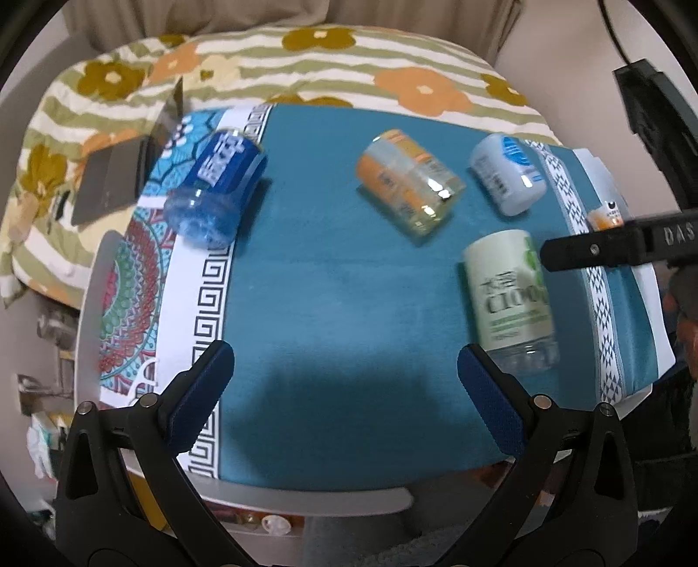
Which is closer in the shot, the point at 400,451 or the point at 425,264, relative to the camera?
the point at 400,451

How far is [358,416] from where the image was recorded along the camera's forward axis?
17.5 centimetres

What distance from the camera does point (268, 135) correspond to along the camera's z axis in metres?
0.269

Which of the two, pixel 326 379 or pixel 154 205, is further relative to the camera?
pixel 154 205

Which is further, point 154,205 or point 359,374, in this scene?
point 154,205

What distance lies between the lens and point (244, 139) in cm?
19.0

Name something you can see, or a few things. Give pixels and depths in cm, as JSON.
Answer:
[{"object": "orange-yellow cup", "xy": [408, 185], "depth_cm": 19.6}, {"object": "blue cup", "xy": [216, 189], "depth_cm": 17.1}, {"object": "teal cloth", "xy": [332, 288], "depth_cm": 21.1}, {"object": "white-blue cup", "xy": [505, 178], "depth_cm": 22.0}, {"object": "flowered striped blanket", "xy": [305, 66], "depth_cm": 63.7}]

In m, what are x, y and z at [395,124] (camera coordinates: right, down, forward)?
(0.059, -0.176, 0.295)

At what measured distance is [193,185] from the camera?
0.165m

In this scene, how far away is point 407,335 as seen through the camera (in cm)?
20.2

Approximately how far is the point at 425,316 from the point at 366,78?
2.347 feet

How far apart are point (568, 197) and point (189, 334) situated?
1.623 ft

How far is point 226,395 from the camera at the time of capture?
171mm

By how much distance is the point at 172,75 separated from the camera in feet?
2.038

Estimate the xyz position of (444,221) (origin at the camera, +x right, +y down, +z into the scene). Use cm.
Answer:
(9.3, -4.4, 24.5)

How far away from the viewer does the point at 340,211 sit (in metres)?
0.238

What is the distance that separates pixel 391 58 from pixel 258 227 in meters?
0.834

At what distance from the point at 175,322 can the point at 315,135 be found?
23.7 cm
